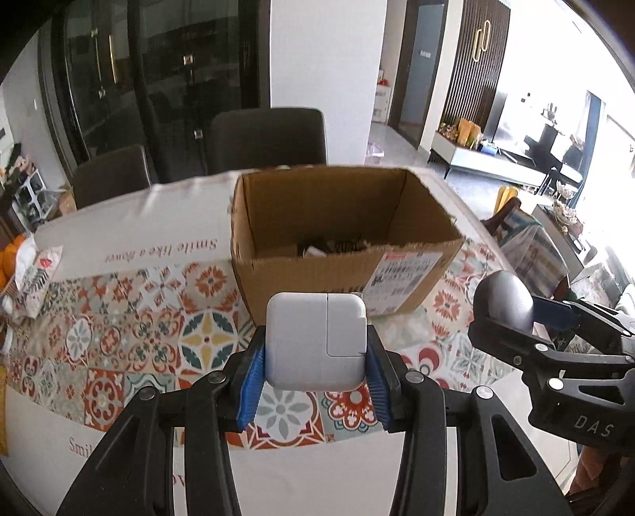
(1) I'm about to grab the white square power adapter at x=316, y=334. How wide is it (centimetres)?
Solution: Something like 4.3 cm.
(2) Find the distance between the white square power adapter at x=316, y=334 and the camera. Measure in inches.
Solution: About 3.9 in.
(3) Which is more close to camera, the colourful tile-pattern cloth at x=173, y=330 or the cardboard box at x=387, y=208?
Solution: It's the colourful tile-pattern cloth.
